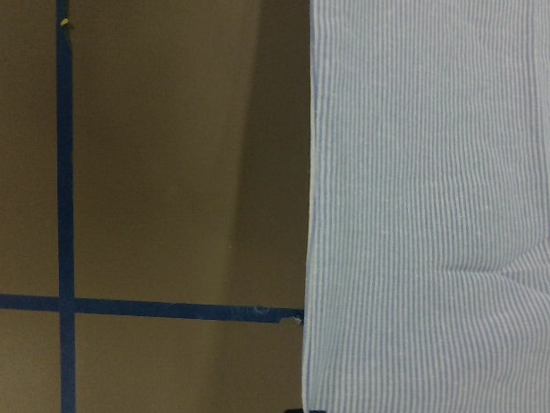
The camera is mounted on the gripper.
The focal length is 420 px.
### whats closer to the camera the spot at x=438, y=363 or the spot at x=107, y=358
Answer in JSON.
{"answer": "spot at x=438, y=363"}

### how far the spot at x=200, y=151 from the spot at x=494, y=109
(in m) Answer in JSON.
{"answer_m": 0.174}

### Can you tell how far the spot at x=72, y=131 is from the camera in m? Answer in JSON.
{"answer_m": 0.256}

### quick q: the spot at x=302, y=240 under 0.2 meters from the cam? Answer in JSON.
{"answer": false}

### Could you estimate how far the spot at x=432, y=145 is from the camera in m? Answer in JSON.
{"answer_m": 0.233}

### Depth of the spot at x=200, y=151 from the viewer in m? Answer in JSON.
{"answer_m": 0.254}

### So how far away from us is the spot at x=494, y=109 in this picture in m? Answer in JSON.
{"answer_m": 0.240}

